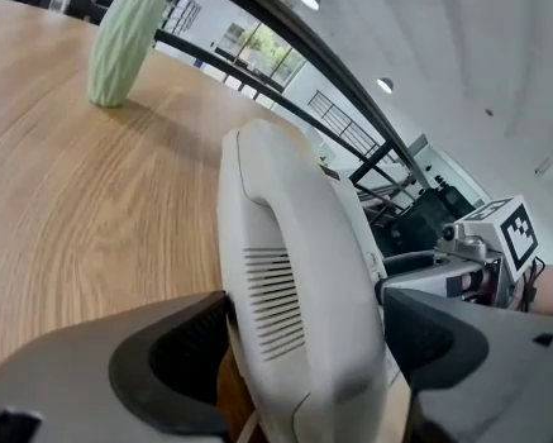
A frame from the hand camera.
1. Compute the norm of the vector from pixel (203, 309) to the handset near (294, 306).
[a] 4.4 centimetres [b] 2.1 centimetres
a
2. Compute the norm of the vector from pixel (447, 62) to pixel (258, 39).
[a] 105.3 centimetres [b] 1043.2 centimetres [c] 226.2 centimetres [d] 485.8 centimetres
d
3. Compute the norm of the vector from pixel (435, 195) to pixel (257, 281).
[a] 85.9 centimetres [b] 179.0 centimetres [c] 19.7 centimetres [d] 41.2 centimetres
b
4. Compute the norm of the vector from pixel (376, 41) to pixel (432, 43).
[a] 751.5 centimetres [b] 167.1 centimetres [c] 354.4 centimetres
b
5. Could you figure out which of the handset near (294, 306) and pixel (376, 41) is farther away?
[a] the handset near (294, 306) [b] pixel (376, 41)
b
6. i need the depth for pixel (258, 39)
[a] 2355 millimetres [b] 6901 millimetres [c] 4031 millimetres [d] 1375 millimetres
c
